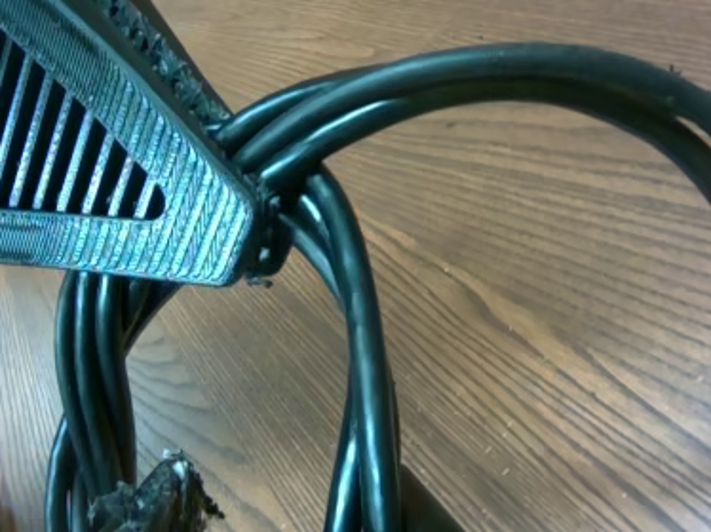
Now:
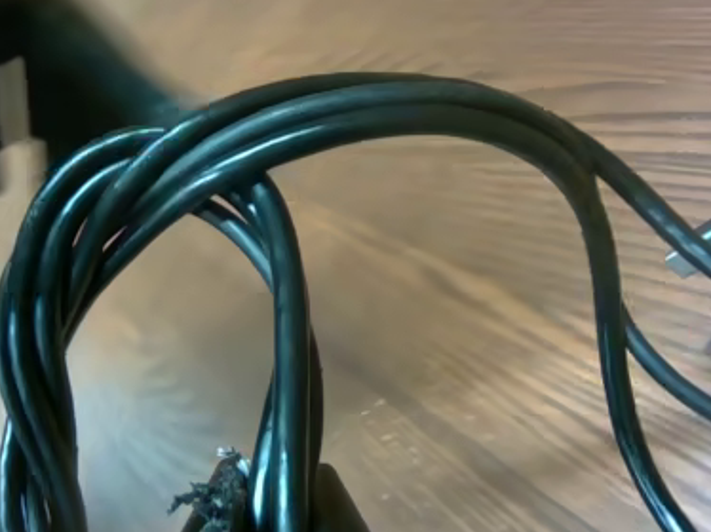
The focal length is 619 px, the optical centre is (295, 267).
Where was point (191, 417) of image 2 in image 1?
[186, 397]
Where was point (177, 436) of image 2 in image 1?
[169, 413]
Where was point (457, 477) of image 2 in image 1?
[470, 508]
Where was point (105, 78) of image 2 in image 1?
moved
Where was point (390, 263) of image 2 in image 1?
[424, 276]
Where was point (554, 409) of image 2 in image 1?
[583, 456]
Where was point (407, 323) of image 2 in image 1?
[435, 341]
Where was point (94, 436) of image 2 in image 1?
hidden
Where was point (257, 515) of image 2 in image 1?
on the gripper
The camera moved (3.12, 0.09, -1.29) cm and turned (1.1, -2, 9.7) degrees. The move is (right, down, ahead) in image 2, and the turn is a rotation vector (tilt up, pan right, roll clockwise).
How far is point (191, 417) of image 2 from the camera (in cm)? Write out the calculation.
In image 1: (186, 397)
Lens distortion: small
Without the rotation = (186, 397) rotated by (-1.1, 2, -9.7) degrees = (232, 423)
Disparity in x = 232 - 191 = 41 px
Pixels from centre = 232 - 295 = -63 px
Depth = (focal length * move right - pixels from centre * move ahead) / disparity = (619 * 3.12 - (-63) * (-1.29)) / 41 = (1931.28 - 81.27) / 41 = 1850.01 / 41 = 45.1 cm
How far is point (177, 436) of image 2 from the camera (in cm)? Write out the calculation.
In image 1: (169, 413)
Lens distortion: small
Without the rotation = (169, 413) rotated by (-1.1, 2, -9.7) degrees = (218, 442)
Disparity in x = 218 - 177 = 41 px
Pixels from centre = 218 - 295 = -77 px
Depth = (focal length * move right - pixels from centre * move ahead) / disparity = (619 * 3.12 - (-77) * (-1.29)) / 41 = (1931.28 - 99.33) / 41 = 1831.95 / 41 = 44.7 cm
